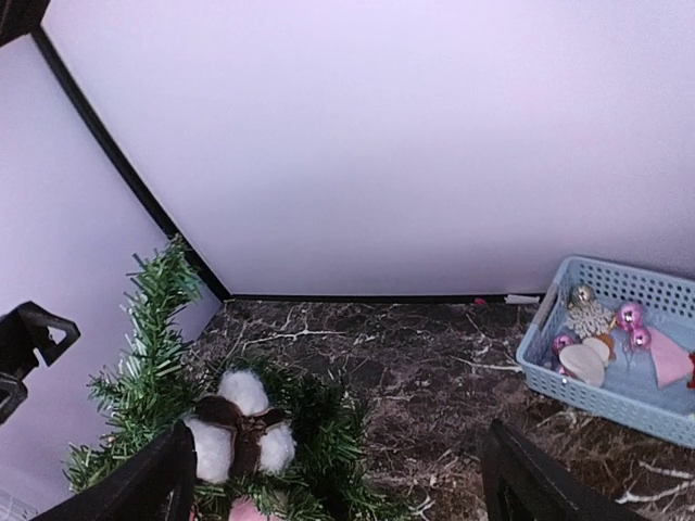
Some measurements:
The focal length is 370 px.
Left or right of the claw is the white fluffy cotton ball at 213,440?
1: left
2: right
1: left
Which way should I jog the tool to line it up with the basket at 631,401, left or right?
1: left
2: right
2: right
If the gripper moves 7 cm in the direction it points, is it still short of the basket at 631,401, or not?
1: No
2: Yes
2: Yes
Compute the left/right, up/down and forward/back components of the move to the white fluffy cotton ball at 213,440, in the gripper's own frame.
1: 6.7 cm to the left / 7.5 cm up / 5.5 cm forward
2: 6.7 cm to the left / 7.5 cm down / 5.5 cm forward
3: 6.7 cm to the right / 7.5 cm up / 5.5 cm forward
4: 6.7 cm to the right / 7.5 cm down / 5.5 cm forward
2: 6.7 cm to the left / 7.5 cm down / 5.5 cm forward
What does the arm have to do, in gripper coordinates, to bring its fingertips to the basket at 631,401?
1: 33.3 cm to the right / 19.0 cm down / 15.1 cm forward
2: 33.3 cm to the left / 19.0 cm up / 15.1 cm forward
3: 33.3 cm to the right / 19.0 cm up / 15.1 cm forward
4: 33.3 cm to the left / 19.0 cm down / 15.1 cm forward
1: 33.3 cm to the right / 19.0 cm down / 15.1 cm forward
